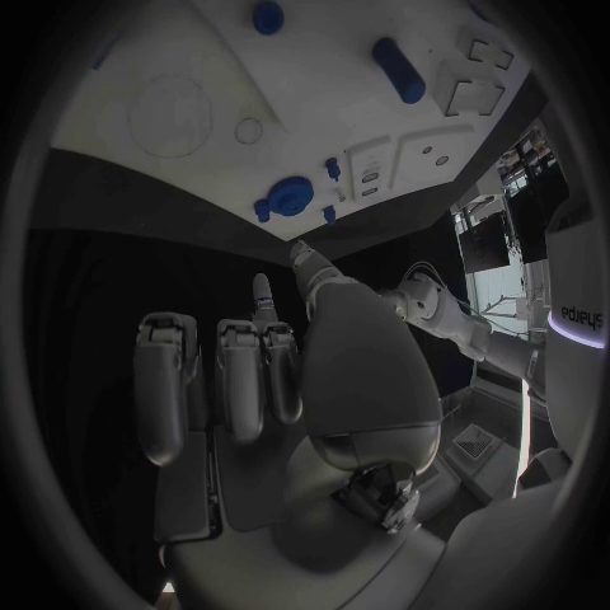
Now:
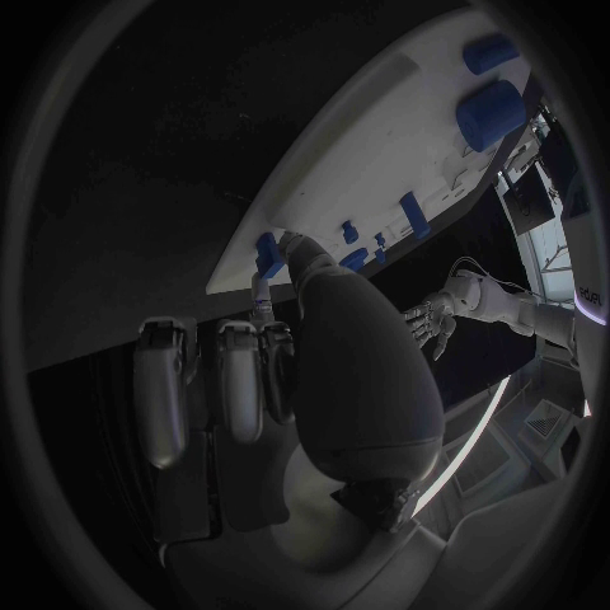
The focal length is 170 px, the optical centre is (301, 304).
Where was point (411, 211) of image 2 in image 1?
[392, 60]
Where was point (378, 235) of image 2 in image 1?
[330, 160]
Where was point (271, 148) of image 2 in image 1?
out of view
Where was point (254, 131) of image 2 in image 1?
out of view
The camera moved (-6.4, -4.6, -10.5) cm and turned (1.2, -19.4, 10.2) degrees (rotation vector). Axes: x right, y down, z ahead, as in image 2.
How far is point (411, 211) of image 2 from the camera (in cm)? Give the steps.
Same point in image 1: (392, 60)
Lens distortion: too large to triangulate
Estimated depth ≈ 14.0 cm
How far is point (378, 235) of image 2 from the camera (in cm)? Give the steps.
Same point in image 1: (330, 160)
Lens distortion: too large to triangulate
Estimated depth ≈ 25.8 cm
